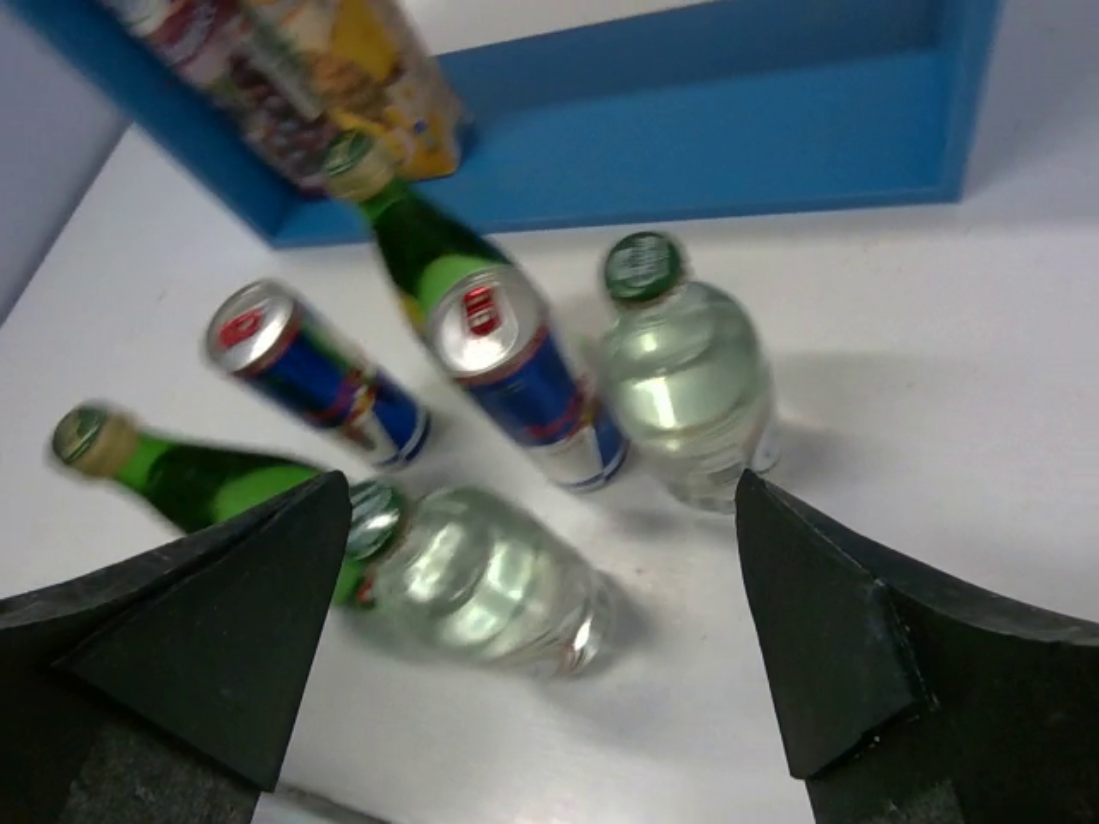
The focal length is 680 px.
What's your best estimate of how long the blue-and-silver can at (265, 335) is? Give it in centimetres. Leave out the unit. 13.5
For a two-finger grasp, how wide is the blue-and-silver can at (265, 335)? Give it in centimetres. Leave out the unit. 4.7
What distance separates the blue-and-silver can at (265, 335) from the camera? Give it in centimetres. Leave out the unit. 31.0
